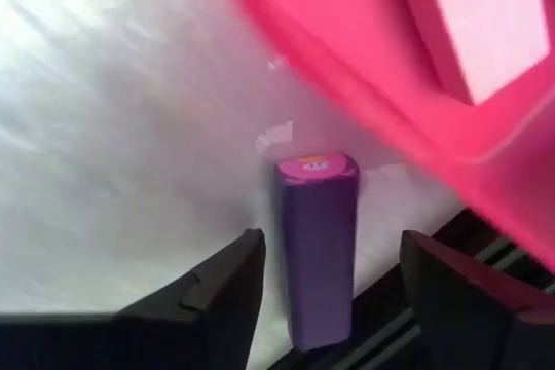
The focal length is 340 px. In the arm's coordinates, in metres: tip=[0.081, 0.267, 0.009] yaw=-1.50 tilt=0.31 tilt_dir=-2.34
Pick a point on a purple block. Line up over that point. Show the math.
Purple block: pixel (317, 247)
Going straight down, the gripper lands at: (335, 236)
Offset right in the image: about -0.006 m
Offset up in the image: about -0.003 m
Image right, in the arm's axes = (cos(yaw), sin(yaw)) = (cos(-1.50), sin(-1.50)) = (0.071, -0.997)
Image up, in the arm's axes = (-sin(yaw), cos(yaw)) = (0.997, 0.071)
Move = offset right * image right + offset up * image up = -0.006 * (0.071, -0.997) + (-0.003) * (0.997, 0.071) = (-0.003, 0.006) m
Goal = tip + move = (0.081, 0.267) + (-0.003, 0.006) = (0.078, 0.273) m
Distance to move = sqrt((-0.003)^2 + 0.006^2) = 0.007 m
Lined up before the move (within 0.02 m)? 0.007 < 0.02, so yes
